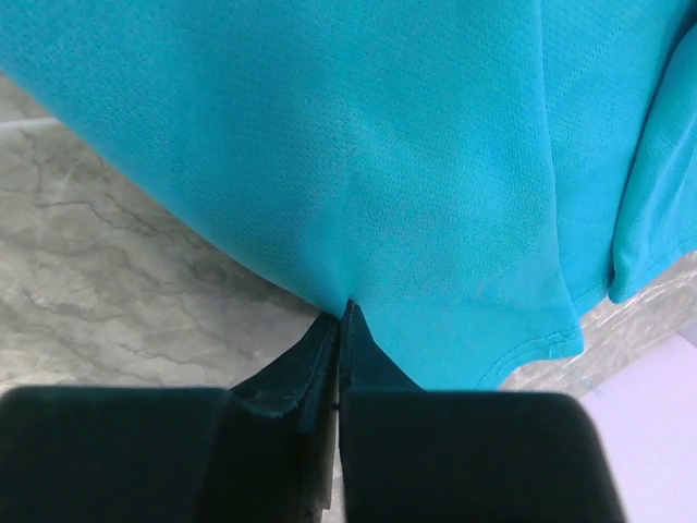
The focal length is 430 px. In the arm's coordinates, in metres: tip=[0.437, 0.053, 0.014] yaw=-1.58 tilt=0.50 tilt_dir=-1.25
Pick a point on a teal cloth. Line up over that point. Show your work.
Teal cloth: at (473, 168)
Where the gripper would land: (341, 312)
Gap right in the image ≈ 0.043 m
Gap up in the image ≈ 0.047 m
Image right, in the arm's axes = (cos(yaw), sin(yaw)) = (cos(-1.58), sin(-1.58)) = (-0.009, -1.000)
Image up, in the arm's axes = (-sin(yaw), cos(yaw)) = (1.000, -0.009)
Move = gap right × image right + gap up × image up = 0.043 × (-0.009, -1.000) + 0.047 × (1.000, -0.009) = (0.047, -0.043) m
Target = tip + move = (0.437, 0.053) + (0.047, -0.043) = (0.484, 0.010) m
Length of the move = √(0.047² + (-0.043)²) = 0.064 m
Lined up before the move (within 0.02 m)? 0.064 ≥ 0.02, so no
